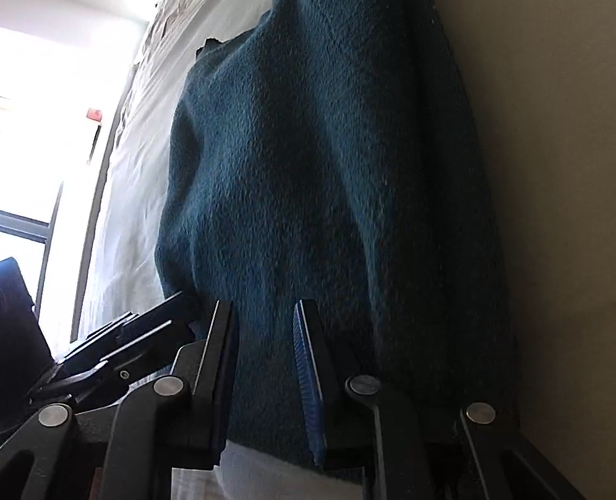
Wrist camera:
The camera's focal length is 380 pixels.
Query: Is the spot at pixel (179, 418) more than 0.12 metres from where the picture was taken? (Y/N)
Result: N.
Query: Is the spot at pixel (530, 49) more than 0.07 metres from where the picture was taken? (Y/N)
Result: Y.
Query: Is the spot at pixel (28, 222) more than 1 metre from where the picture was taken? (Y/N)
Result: Y.
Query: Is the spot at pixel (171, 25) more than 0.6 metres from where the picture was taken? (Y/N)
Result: Y.
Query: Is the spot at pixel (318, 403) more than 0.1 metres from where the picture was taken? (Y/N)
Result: N.
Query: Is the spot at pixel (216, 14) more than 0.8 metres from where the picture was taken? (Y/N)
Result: N.
